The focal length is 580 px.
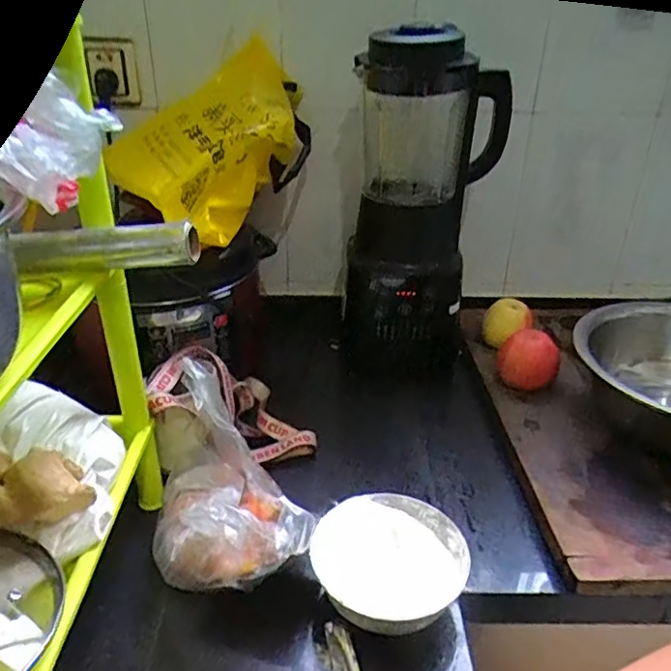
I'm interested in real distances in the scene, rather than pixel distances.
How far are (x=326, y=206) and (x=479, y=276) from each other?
0.46m

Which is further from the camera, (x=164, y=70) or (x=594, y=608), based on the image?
(x=164, y=70)

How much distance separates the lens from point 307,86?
90.0cm

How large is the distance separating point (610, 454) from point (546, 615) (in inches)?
8.38

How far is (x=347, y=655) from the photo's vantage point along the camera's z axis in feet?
1.72

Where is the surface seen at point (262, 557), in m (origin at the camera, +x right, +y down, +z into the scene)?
(-0.064, 0.193, 0.510)

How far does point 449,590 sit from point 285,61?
774 mm

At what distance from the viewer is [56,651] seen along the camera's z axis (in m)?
0.41

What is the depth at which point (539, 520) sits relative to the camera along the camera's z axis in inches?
25.66

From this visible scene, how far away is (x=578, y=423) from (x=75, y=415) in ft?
1.89

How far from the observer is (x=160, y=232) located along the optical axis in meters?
0.48

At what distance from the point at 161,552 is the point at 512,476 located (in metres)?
0.42

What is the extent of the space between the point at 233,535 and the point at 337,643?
143 millimetres

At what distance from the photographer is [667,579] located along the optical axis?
0.57 meters

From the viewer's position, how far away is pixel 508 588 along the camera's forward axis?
23.17 inches

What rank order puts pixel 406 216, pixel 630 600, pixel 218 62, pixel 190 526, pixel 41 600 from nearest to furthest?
pixel 41 600 < pixel 190 526 < pixel 630 600 < pixel 406 216 < pixel 218 62

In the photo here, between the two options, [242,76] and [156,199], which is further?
[242,76]

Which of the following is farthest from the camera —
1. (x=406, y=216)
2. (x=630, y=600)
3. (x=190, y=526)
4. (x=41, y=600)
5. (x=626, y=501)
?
(x=406, y=216)

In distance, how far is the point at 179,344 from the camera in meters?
0.74

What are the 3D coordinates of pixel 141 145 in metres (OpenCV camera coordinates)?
(-0.273, -0.268, 0.824)

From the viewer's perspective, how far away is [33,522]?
1.562 ft

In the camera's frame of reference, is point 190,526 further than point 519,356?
No

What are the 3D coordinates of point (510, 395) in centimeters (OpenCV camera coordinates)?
(25.6, 8.8, 85.1)
